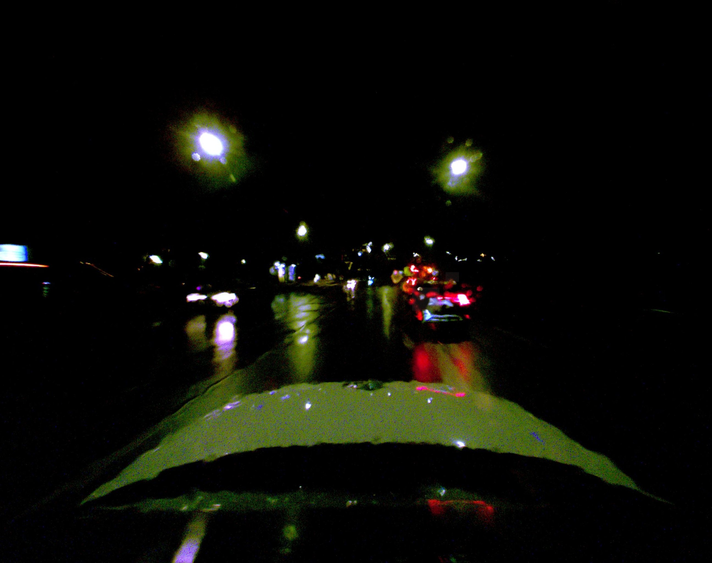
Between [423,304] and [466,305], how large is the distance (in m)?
1.16

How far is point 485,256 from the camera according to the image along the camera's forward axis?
20266mm

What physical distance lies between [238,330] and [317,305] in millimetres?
8344

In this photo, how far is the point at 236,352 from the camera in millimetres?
5856

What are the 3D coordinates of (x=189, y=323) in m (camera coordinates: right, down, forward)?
(-6.27, 1.57, 9.75)

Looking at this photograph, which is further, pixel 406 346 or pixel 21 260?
pixel 21 260

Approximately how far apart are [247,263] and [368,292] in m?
31.2

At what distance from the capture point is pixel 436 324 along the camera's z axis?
24.4 ft

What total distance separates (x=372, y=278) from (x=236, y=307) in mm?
42914

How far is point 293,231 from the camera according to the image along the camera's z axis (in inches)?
1548

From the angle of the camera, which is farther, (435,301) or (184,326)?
(184,326)

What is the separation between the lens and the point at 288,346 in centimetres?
635

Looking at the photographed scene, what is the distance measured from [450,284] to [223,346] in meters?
6.17

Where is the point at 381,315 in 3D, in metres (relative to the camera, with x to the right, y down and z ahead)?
(0.92, 1.57, 11.92)

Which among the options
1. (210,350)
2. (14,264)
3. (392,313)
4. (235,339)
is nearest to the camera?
(210,350)

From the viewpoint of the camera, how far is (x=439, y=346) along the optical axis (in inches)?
286

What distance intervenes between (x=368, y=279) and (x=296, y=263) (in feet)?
53.3

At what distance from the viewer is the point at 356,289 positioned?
56.5 metres

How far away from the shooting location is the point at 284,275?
7311 cm

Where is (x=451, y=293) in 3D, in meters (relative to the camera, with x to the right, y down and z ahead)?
(2.53, 0.38, 7.46)

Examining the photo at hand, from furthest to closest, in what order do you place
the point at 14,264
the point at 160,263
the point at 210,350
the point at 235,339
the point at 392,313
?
the point at 14,264 → the point at 160,263 → the point at 392,313 → the point at 235,339 → the point at 210,350

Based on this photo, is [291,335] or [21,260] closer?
[291,335]

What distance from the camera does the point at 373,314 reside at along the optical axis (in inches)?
480
